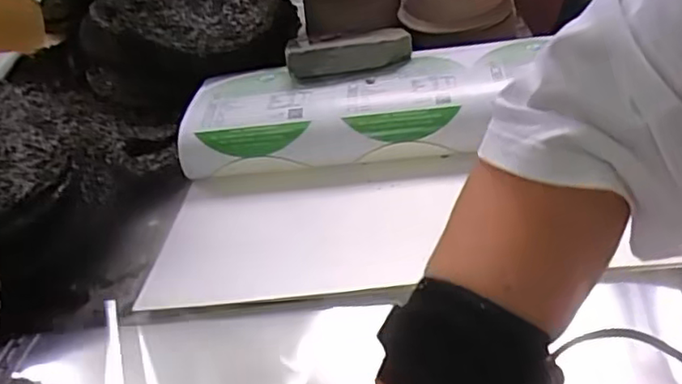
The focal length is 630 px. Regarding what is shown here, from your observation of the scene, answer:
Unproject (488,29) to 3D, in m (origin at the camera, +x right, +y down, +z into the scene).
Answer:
(0.203, -0.223, 0.830)

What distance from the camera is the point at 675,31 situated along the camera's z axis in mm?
233

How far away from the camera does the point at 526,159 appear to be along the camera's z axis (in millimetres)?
275

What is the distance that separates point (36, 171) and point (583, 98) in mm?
515

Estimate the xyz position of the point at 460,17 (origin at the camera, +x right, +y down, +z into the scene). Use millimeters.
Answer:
(164, -239, 832)

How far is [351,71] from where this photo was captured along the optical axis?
2.397 feet

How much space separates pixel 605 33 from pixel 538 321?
0.13m

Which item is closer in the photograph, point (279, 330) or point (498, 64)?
point (279, 330)

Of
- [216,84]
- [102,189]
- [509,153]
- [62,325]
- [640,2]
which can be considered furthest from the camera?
[216,84]

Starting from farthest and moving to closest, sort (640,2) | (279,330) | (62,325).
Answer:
(62,325) > (279,330) > (640,2)

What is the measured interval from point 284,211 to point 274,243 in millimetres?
36

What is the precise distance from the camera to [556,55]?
27.4cm

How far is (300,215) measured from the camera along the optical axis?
0.65 m

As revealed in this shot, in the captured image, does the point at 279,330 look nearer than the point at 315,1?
Yes

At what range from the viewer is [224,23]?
31.72 inches

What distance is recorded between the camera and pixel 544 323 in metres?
0.28

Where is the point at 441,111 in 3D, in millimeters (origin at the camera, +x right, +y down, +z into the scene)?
(108, -87, 659)

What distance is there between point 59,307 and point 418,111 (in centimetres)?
39.5

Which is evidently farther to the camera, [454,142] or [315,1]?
[315,1]

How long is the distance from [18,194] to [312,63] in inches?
12.94

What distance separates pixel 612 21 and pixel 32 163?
1.765ft

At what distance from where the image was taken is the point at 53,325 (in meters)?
0.60

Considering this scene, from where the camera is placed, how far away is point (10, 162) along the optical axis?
24.04 inches
